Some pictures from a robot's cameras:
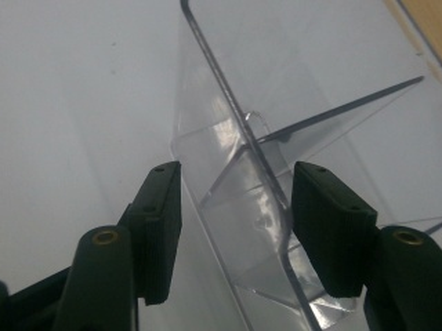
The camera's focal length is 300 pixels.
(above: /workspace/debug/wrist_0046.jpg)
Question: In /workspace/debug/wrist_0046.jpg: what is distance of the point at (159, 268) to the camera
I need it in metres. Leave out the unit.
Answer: 0.07

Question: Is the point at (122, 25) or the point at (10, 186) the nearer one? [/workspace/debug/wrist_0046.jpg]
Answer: point at (10, 186)

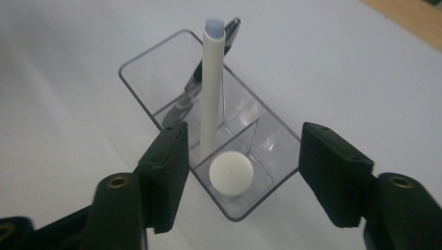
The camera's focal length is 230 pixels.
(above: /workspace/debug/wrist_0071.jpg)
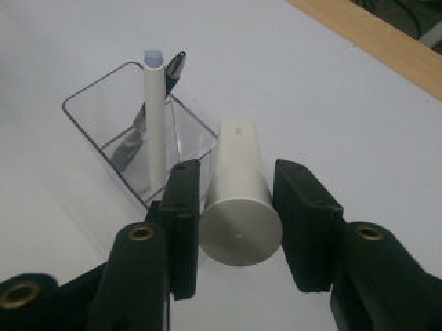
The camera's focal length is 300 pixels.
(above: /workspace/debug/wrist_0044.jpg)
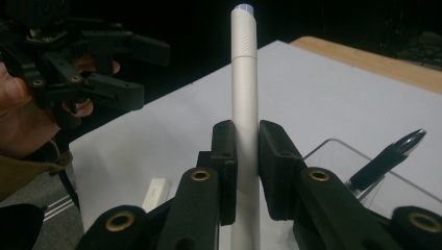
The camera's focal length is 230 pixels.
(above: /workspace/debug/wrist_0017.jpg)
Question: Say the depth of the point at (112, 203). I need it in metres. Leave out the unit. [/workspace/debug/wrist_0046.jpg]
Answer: 0.15

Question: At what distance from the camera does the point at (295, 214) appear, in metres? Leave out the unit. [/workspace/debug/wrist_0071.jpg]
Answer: 0.21

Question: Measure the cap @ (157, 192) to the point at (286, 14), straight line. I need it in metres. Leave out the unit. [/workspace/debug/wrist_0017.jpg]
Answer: 1.30

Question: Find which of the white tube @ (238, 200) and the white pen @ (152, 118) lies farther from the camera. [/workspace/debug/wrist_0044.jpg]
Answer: white pen

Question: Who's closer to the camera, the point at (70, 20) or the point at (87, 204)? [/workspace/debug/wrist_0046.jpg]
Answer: point at (87, 204)

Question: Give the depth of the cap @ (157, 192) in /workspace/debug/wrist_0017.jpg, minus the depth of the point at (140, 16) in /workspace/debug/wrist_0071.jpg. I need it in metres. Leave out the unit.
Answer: -0.05

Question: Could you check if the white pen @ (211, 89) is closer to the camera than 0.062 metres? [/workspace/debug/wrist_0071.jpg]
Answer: no

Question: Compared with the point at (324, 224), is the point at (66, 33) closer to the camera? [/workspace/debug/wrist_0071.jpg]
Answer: no

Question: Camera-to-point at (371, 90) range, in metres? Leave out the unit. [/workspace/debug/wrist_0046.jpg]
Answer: 0.22

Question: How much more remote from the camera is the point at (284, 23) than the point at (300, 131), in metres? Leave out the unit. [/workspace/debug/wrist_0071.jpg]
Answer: 0.06

